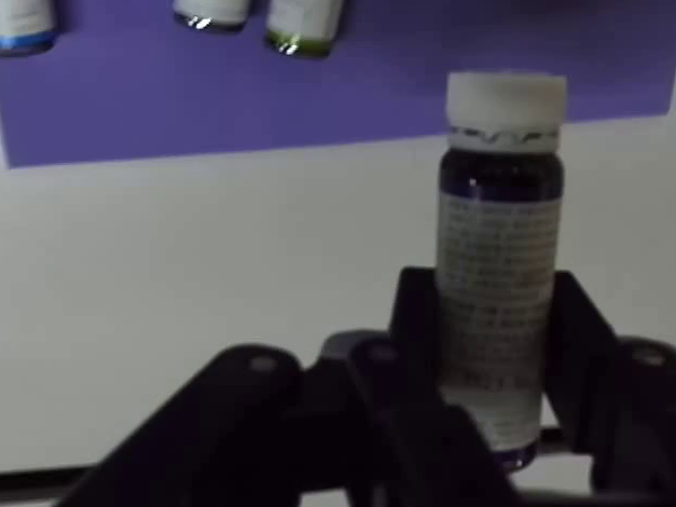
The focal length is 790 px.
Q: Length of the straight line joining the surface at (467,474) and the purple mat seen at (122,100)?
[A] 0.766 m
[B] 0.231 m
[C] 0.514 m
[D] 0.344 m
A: [B] 0.231 m
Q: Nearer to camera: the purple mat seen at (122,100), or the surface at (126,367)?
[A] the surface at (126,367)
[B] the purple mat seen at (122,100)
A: [B] the purple mat seen at (122,100)
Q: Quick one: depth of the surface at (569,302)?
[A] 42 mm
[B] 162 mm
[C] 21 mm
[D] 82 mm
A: [B] 162 mm
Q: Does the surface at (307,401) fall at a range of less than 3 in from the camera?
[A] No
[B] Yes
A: [A] No
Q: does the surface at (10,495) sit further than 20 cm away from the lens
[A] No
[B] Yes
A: [B] Yes
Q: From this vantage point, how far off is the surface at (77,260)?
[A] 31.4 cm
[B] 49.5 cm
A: [A] 31.4 cm
